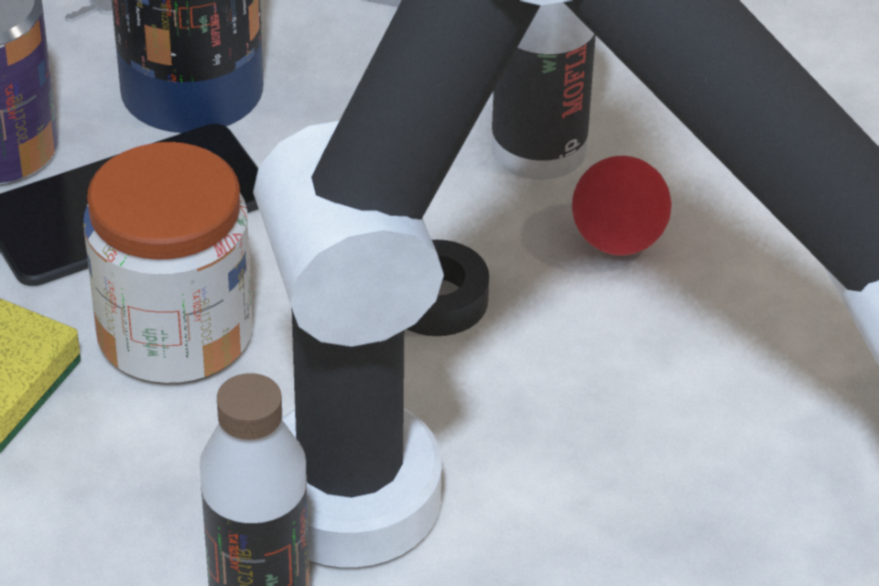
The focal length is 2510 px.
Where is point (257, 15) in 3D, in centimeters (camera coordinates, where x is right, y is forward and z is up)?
(-10.8, 149.3, 16.5)

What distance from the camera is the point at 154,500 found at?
51.36 inches

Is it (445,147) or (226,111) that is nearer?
(445,147)

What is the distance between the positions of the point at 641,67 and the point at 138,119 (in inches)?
20.26

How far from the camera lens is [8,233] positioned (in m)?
1.435

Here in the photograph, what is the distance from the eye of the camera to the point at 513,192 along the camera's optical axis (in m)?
1.479

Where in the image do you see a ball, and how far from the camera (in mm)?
(621, 205), 1403 mm

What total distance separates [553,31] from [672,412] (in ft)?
0.744

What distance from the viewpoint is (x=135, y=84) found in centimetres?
150.1

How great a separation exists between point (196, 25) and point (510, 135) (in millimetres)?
194

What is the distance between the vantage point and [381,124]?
1.108 m

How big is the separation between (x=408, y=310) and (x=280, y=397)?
0.235 ft

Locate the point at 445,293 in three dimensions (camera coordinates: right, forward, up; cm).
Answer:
(0.3, 141.8, 0.0)

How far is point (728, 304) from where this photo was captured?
1416 millimetres

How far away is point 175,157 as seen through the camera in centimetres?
133.5

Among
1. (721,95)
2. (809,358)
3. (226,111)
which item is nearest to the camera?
(721,95)

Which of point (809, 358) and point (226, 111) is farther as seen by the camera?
point (226, 111)

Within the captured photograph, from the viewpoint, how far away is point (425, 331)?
1.392 metres
